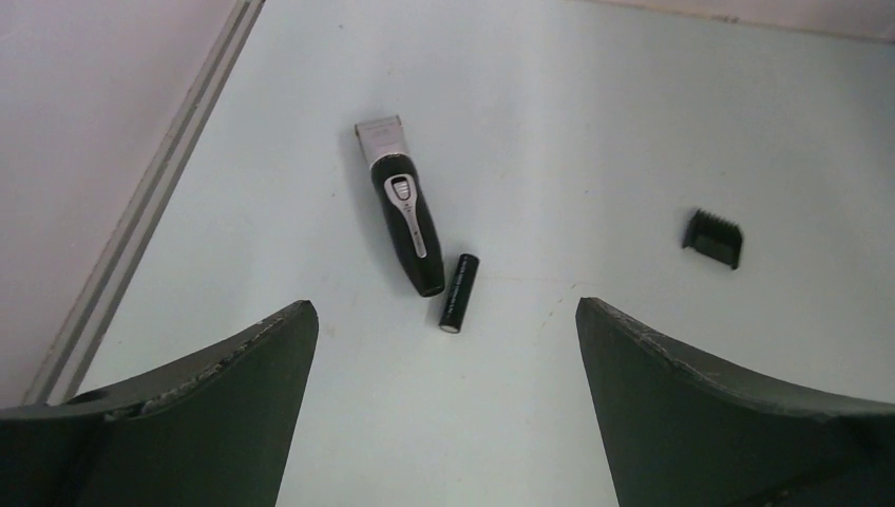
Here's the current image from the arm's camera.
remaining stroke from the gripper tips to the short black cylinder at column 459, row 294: 13 centimetres
